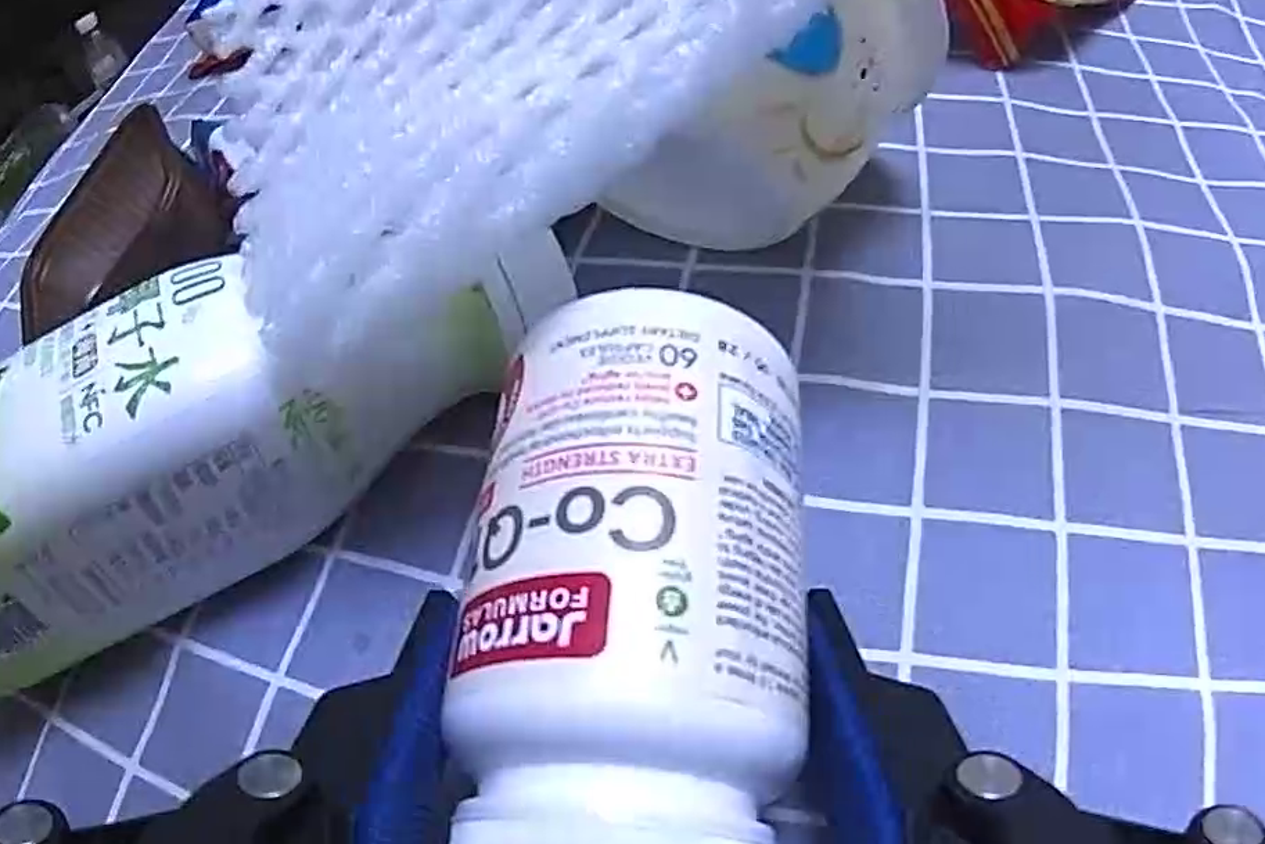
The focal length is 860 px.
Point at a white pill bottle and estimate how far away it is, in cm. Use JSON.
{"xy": [622, 711], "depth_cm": 8.4}
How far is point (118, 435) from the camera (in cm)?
11.9
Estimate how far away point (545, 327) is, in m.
0.12
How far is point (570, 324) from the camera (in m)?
0.12
